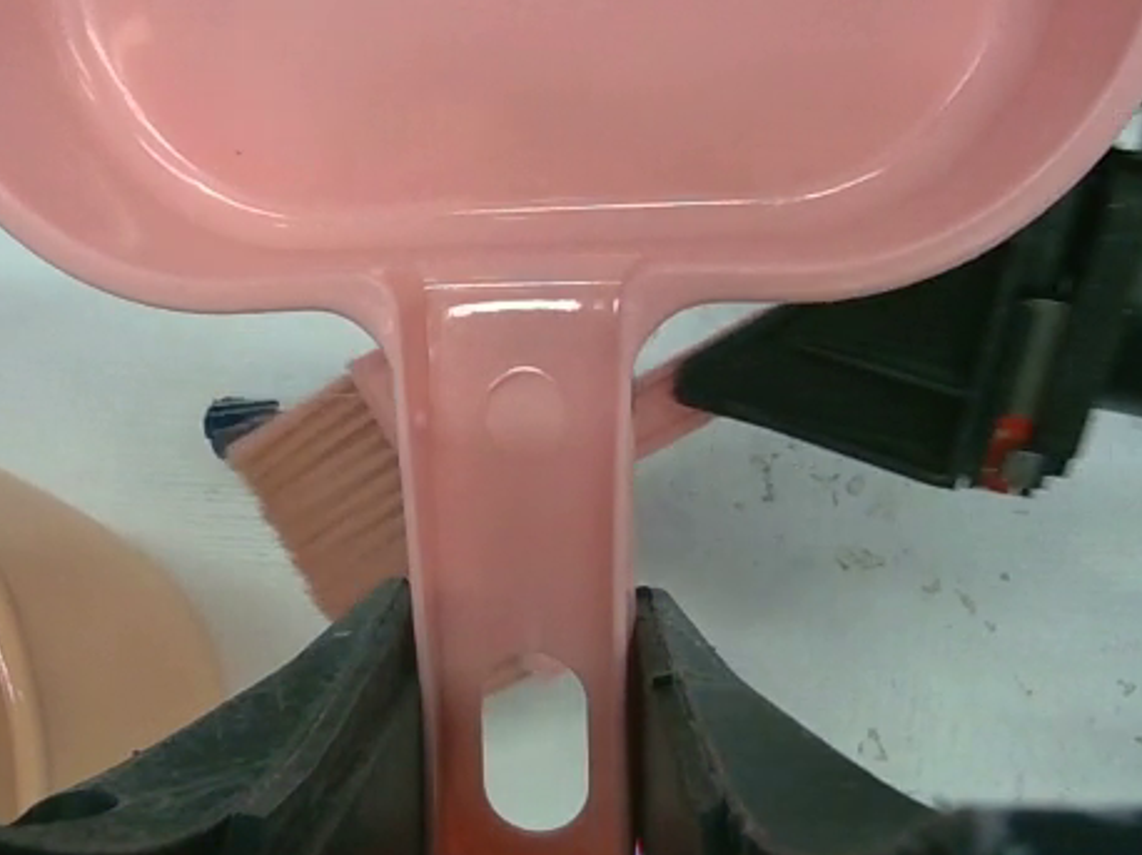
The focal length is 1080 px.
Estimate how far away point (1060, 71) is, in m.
0.117
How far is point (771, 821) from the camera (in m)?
0.070
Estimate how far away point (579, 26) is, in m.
0.136
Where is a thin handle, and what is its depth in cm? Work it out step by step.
Pixel: (509, 357)
Edges: (416, 629), (626, 624)
Span in the image = √((626 − 416)² + (629 − 624)²) = 210 px
True span ≈ 2.3 cm
Distance from the camera = focal length × true span / span in the image = 1080 × 2.3 / 210 = 11.8 cm
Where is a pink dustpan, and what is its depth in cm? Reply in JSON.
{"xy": [489, 108], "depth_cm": 13.9}
